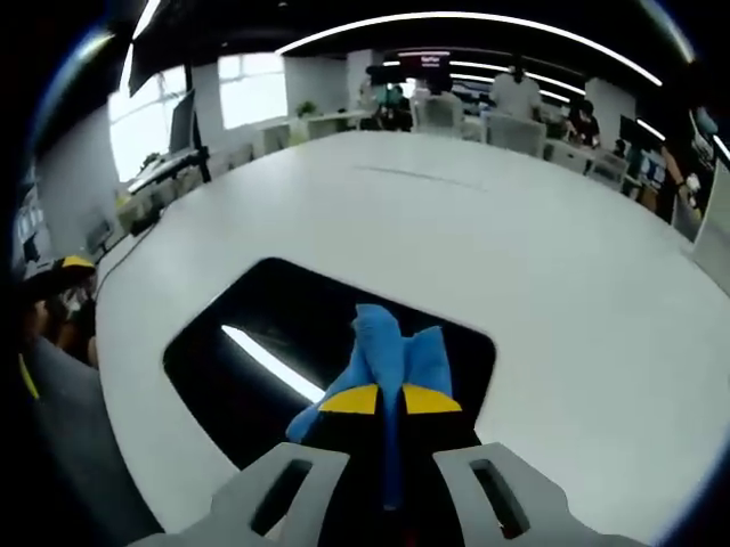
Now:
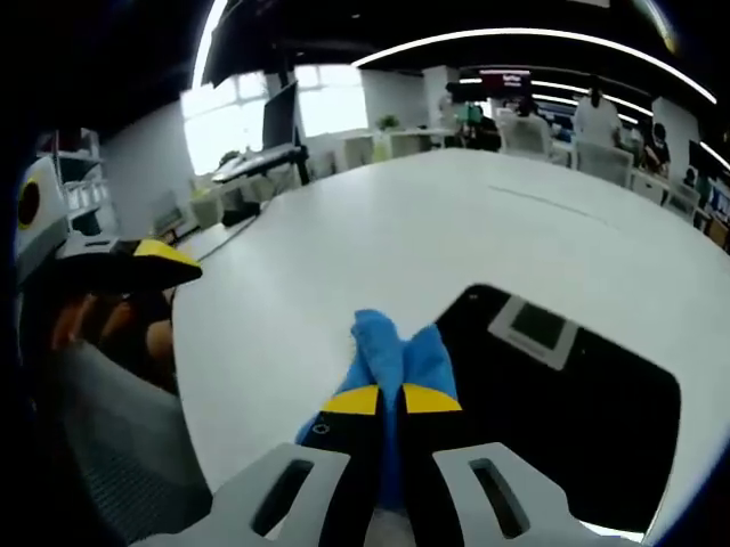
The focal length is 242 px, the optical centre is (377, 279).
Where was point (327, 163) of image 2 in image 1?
[246, 154]
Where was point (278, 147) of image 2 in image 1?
[181, 151]
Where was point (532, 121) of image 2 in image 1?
[444, 99]
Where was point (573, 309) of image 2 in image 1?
[357, 271]
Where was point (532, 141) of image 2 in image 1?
[443, 119]
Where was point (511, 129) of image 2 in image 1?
[423, 108]
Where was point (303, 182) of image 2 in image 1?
[205, 182]
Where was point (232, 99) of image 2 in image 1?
[155, 97]
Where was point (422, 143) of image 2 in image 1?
[339, 126]
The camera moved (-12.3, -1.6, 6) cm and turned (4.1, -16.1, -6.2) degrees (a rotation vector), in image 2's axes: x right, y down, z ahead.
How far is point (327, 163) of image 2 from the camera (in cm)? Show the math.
Match in image 1: (246, 154)
Lens distortion: too large to triangulate
Depth by eye: about 445.2 cm
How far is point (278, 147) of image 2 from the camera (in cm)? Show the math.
Match in image 1: (181, 151)
Lens distortion: too large to triangulate
Depth by eye: about 69.8 cm
